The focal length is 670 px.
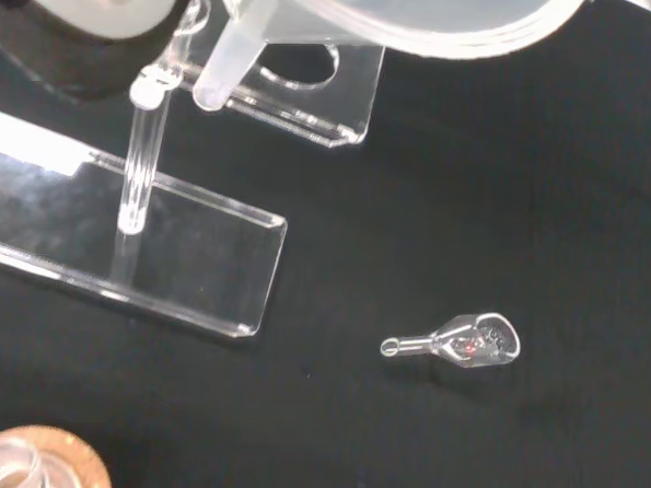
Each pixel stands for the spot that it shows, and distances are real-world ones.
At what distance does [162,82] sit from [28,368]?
0.186m

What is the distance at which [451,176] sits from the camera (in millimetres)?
570

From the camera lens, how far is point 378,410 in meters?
0.433

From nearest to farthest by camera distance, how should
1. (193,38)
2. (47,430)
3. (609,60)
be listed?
(193,38), (47,430), (609,60)

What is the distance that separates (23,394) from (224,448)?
0.114 meters

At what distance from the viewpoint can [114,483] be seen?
359mm

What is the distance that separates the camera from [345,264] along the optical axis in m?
0.485

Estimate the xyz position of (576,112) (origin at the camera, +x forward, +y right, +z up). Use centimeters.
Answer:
(68.2, 25.3, 13.3)

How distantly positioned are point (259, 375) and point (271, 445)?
43 mm

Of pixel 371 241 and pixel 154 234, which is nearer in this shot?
pixel 154 234

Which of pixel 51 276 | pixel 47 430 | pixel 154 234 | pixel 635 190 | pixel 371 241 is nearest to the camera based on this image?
pixel 47 430

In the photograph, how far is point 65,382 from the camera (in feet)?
1.237

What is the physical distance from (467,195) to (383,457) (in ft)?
0.798

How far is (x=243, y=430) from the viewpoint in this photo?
1.302 ft

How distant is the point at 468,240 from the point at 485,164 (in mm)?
91

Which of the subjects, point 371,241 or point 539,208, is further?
point 539,208

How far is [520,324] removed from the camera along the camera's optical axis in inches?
20.12

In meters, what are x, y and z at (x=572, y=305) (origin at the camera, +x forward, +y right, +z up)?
(0.539, 0.197, -0.049)

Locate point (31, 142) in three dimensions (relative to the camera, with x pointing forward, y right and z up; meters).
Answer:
(0.448, -0.197, 0.068)

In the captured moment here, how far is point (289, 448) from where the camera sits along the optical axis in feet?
1.315

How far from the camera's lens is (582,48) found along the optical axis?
0.750 metres

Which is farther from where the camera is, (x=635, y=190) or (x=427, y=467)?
(x=635, y=190)

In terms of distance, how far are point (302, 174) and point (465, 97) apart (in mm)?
209
